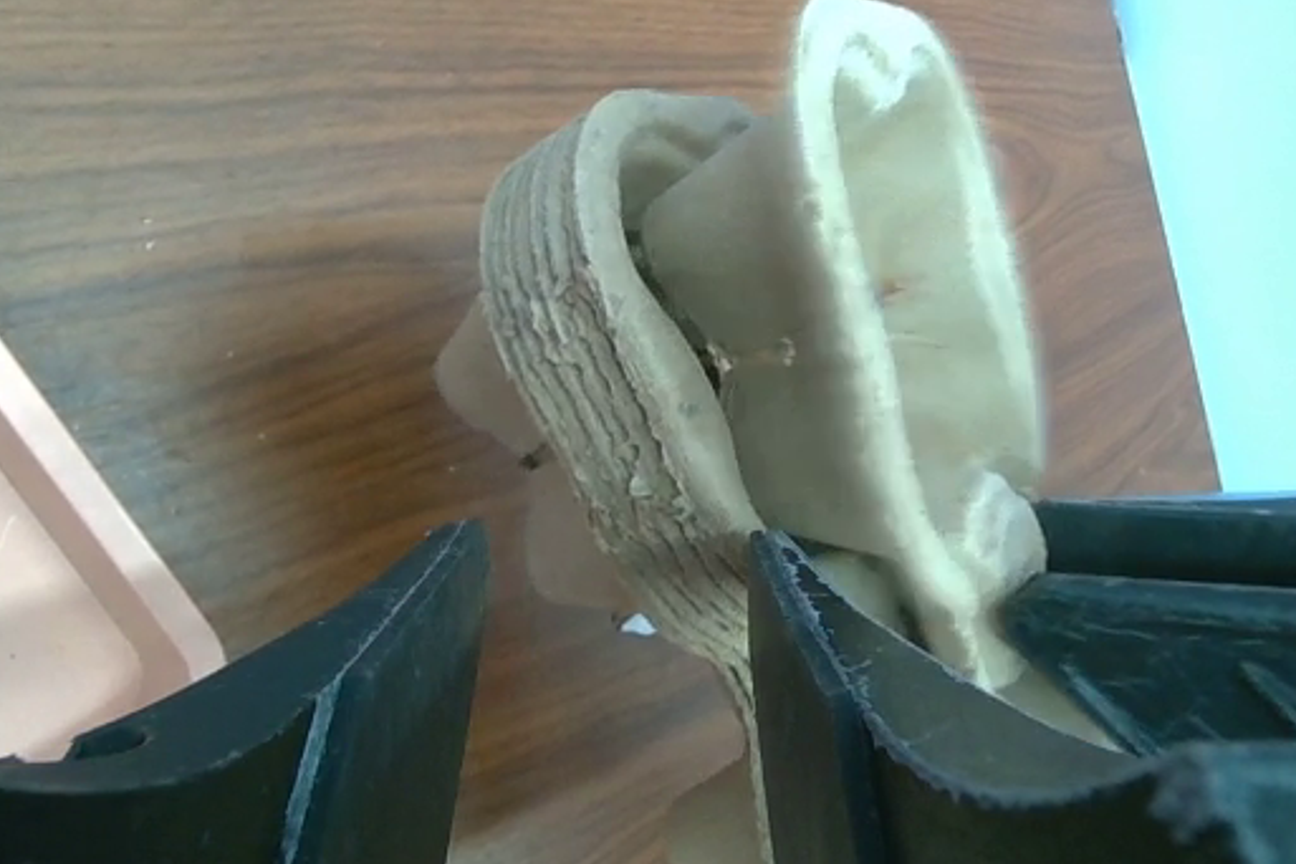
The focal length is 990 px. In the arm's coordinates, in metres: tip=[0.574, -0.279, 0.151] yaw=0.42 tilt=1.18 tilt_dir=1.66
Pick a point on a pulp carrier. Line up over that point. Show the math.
Pulp carrier: at (855, 354)
Going straight down, the gripper lands at: (311, 572)
Error right in the image: about 0.018 m
Error up in the image: about 0.026 m
Image right, in the arm's axes = (cos(yaw), sin(yaw)) = (cos(0.42), sin(0.42)) = (0.913, 0.408)
Image up, in the arm's axes = (-sin(yaw), cos(yaw)) = (-0.408, 0.913)
Move = error right * image right + error up * image up = 0.018 * (0.913, 0.408) + 0.026 * (-0.408, 0.913) = (0.006, 0.031) m
New position = tip + move = (0.574, -0.279) + (0.006, 0.031) = (0.580, -0.248) m
Distance to move = sqrt(0.006^2 + 0.031^2) = 0.032 m
Lined up already (within 0.02 m)? 0.032 >= 0.02, so no
